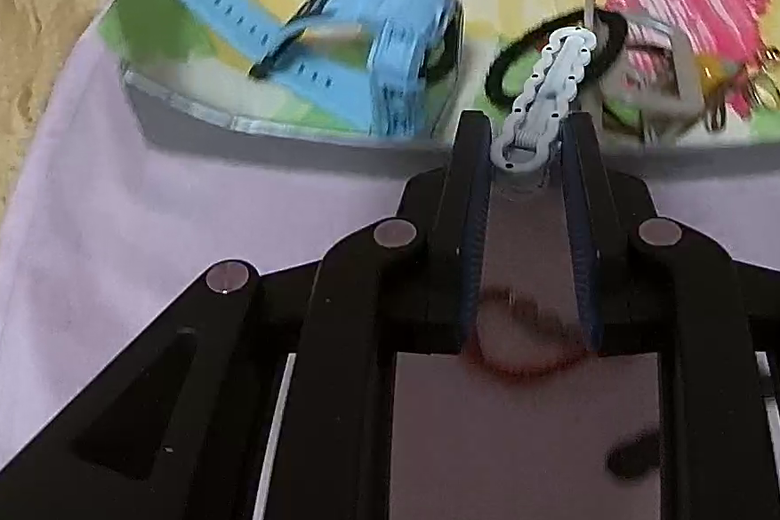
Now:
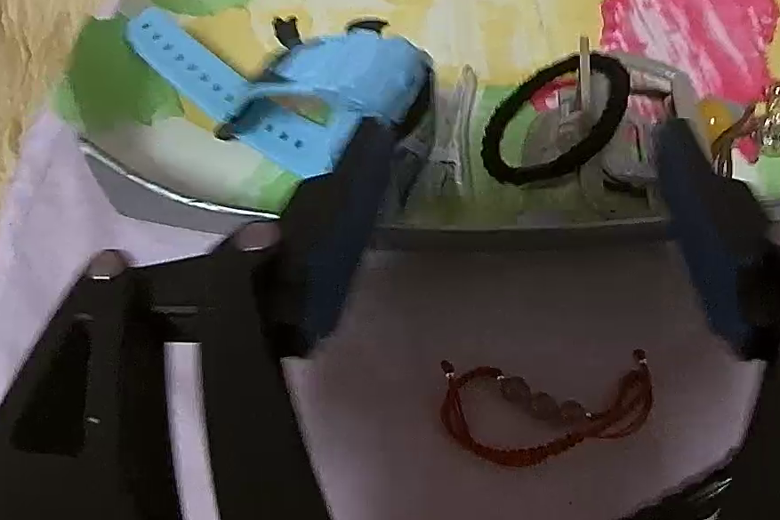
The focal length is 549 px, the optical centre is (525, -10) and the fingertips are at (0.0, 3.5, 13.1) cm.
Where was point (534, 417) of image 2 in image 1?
[542, 334]
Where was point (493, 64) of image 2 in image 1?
[505, 19]
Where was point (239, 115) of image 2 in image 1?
[274, 53]
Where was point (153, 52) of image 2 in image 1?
out of view
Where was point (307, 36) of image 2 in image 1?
out of view
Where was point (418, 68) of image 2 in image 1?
[449, 2]
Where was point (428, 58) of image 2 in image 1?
out of view
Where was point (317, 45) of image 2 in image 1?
out of view
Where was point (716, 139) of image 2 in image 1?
[710, 92]
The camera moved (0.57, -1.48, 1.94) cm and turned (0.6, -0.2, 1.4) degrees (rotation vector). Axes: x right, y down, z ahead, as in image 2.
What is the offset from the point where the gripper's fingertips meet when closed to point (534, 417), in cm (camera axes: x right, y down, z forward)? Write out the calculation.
Match in image 1: (542, 334)
Lens distortion: too large to triangulate
Depth by eye ~ 11.6 cm
Right of the camera ~ 0.3 cm
Down from the camera ~ 11.7 cm
From the fingertips = (right, down, depth) - fingertips = (0.3, 11.7, 11.6) - (0.0, 3.5, 13.1) = (0.3, 8.2, -1.5) cm
Between the fingers? no
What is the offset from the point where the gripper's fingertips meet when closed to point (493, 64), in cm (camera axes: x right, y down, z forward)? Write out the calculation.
Match in image 1: (505, 19)
Lens distortion: small
Corrected for the turn = (505, 19) rotated by (-0.6, 0.2, -1.4) degrees = (508, 25)
Shift in y = 25 - 64 = -39 px
Pixels from centre = 25 - (-10) = 35 px
Depth = (focal length * move down - pixels from centre * move ahead) / shift = (549 * (-1.48) - 35 * 1.94) / (-39) = (-812.52 - 67.9) / (-39) = -880.42 / (-39) = 22.6 cm
Right of the camera = (x - centre x) * depth / focal length = (493 - 525) * 22.6 / 549 = -1.3 cm
Down from the camera = (y - centre y) * depth / focal length = (64 - (-10)) * 22.6 / 549 = 3.0 cm
From the fingertips = (right, down, depth) - fingertips = (-1.3, 3.0, 22.6) - (0.0, 3.5, 13.1) = (-1.3, -0.5, 9.5) cm
Between the fingers? no
